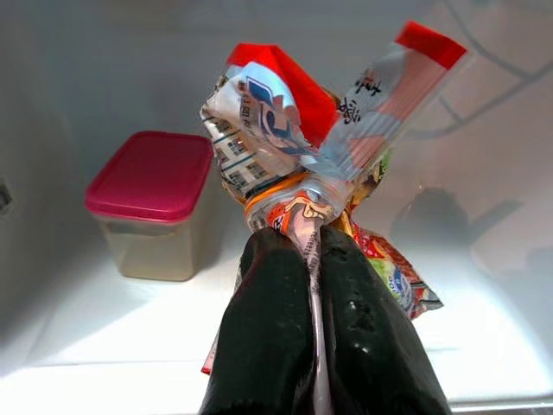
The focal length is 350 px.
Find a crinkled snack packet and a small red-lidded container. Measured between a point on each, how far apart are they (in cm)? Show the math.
Crinkled snack packet: pixel (294, 130), depth ≈ 8.8 cm
Small red-lidded container: pixel (156, 202), depth ≈ 19.1 cm
Offset in the image plane ≈ 7.2 cm
Depth offset = 19.1 - 8.8 = 10.3 cm
Straight-line distance = √(offset in the image plane² + depth offset²) = √(7.2² + 10.3²) = 12.6 cm
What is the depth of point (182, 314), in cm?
21.0
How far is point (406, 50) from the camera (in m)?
0.077
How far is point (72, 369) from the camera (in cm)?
18.4
